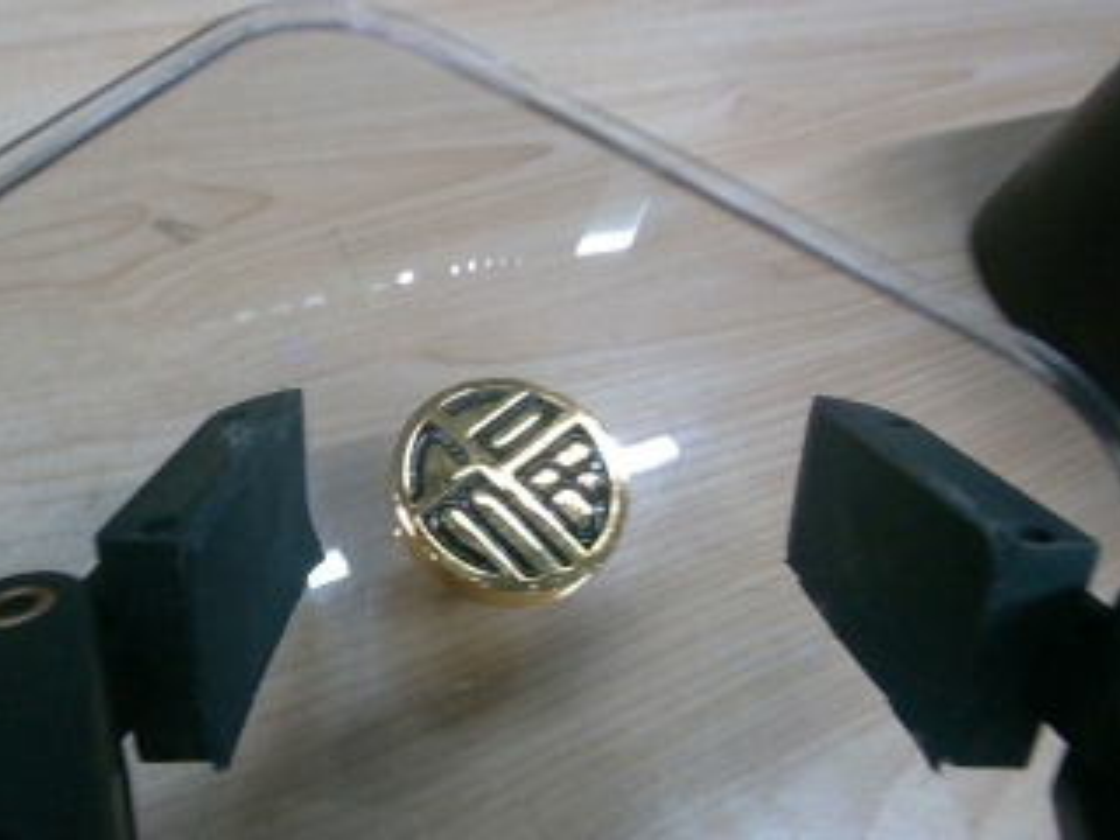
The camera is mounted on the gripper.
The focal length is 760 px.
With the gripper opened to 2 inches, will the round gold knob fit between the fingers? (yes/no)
yes

